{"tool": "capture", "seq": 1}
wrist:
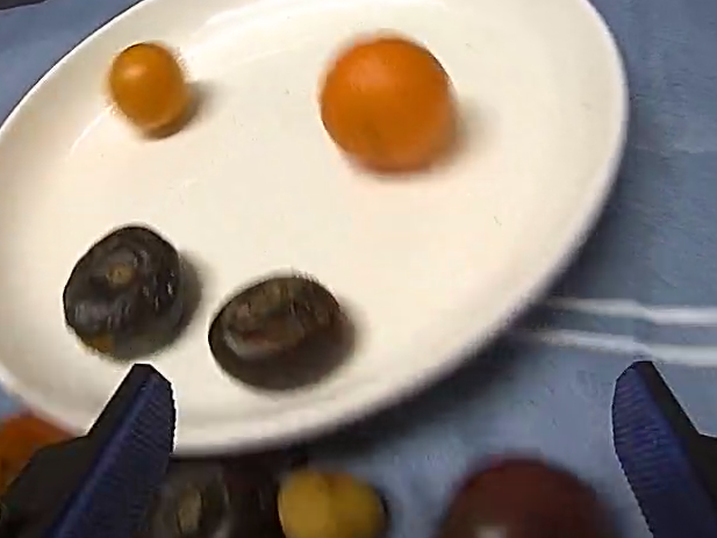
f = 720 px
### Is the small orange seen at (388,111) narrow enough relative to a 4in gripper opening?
yes

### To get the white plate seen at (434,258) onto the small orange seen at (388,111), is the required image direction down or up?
up

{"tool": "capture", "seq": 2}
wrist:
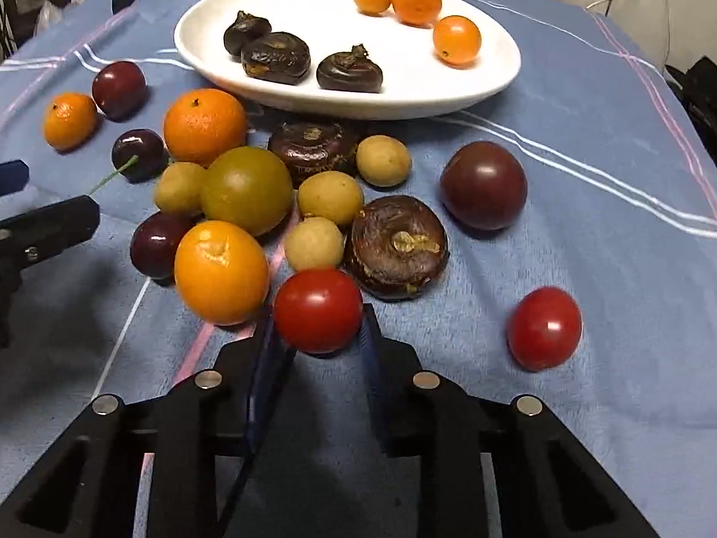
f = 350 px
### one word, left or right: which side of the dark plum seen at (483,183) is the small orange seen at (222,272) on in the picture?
left

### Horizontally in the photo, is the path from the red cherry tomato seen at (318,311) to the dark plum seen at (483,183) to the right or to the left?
right

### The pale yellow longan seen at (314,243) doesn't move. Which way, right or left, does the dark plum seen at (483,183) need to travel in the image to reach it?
left

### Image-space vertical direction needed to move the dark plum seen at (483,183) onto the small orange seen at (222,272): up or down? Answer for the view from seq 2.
down

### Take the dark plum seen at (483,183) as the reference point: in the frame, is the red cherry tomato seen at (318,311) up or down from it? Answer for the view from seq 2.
down

